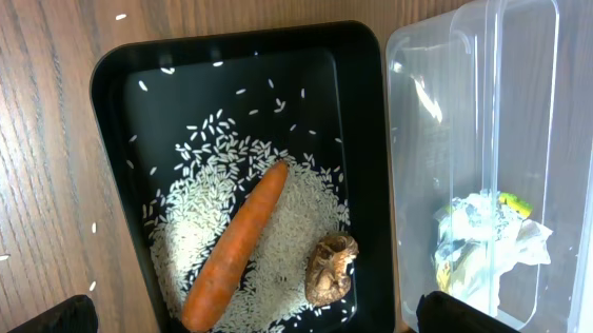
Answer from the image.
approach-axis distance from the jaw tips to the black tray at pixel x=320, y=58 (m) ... 0.205
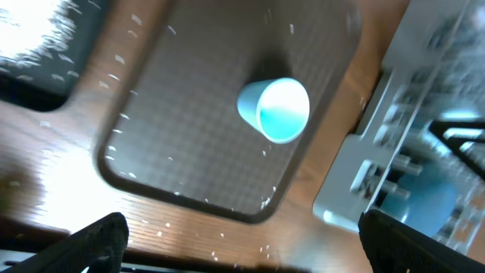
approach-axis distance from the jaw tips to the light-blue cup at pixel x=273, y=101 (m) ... 0.255
